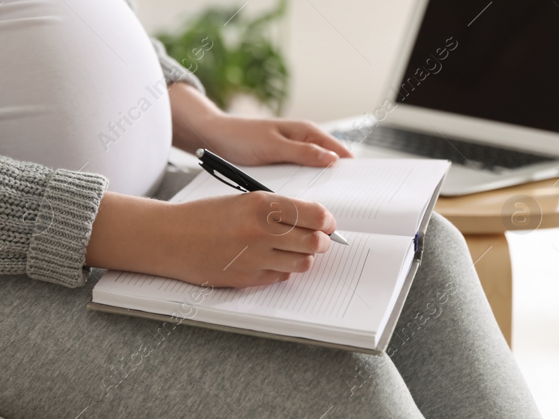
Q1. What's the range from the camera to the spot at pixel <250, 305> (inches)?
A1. 29.2

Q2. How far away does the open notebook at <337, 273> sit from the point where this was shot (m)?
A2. 0.771

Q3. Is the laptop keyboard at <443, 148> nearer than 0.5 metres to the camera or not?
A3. No.

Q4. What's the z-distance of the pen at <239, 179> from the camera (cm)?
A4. 82.0

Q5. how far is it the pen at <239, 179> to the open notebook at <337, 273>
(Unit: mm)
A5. 96

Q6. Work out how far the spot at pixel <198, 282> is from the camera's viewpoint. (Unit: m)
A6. 0.763

